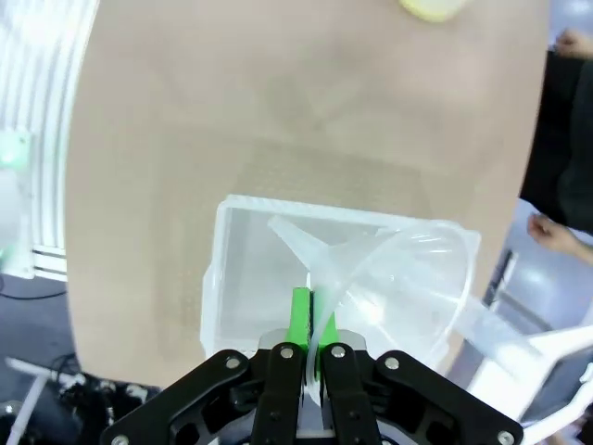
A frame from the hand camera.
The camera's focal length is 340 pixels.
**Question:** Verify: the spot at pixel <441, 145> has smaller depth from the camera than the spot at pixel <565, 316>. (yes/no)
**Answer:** Yes.

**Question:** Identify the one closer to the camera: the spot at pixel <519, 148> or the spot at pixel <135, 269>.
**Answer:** spot at pixel <135, 269>

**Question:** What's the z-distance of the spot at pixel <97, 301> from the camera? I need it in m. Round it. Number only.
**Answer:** 0.34

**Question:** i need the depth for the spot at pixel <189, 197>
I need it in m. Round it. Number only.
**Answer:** 0.33

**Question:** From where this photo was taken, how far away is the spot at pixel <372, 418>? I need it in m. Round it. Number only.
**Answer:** 0.07

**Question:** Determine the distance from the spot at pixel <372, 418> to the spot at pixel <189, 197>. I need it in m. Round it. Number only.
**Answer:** 0.30

